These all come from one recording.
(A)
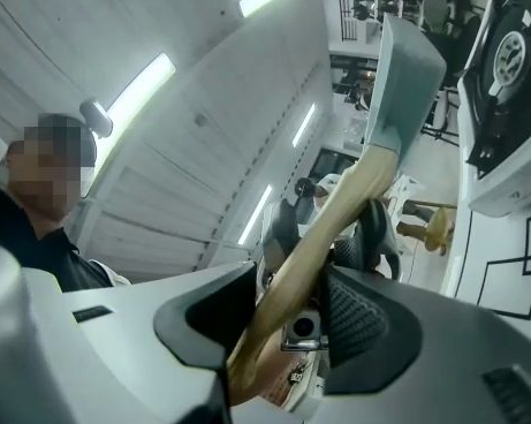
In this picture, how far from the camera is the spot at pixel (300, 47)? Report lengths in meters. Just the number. 2.57
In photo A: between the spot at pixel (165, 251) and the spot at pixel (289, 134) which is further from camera spot at pixel (289, 134)
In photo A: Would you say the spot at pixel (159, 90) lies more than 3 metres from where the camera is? Nope
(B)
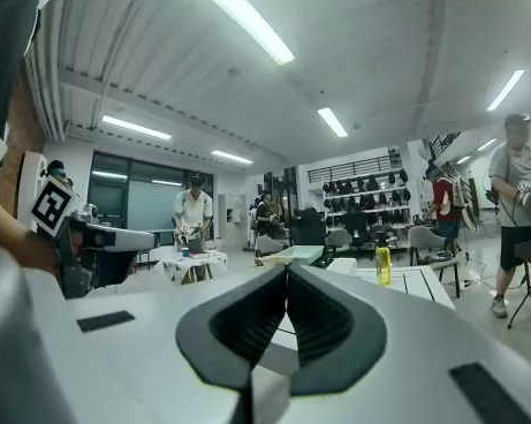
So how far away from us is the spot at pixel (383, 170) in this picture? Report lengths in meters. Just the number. 3.47
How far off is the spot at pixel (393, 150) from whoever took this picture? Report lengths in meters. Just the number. 3.44
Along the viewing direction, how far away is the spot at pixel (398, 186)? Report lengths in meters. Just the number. 3.29
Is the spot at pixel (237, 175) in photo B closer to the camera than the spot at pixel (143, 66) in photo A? Nope
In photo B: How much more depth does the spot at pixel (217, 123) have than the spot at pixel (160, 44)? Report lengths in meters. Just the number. 1.98
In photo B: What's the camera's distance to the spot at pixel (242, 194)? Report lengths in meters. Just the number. 5.42
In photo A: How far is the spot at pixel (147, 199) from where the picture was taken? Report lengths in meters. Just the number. 1.90
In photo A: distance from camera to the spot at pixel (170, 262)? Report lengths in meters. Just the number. 2.53
